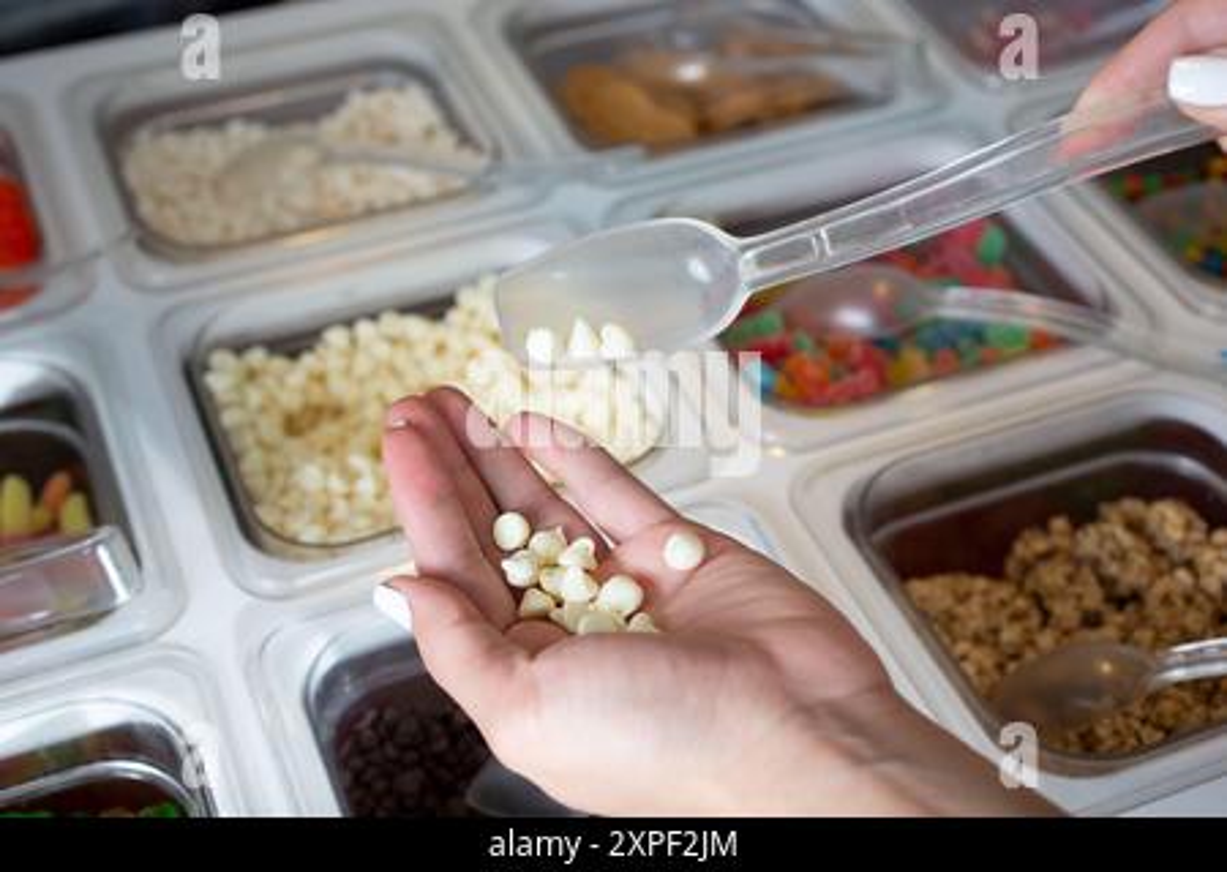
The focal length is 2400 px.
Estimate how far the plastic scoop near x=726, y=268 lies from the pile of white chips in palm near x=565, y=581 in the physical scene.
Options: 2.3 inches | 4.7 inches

4.7 inches

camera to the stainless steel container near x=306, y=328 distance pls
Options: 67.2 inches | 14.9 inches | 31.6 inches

31.6 inches

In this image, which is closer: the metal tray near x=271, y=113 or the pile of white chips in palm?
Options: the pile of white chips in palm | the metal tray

the pile of white chips in palm

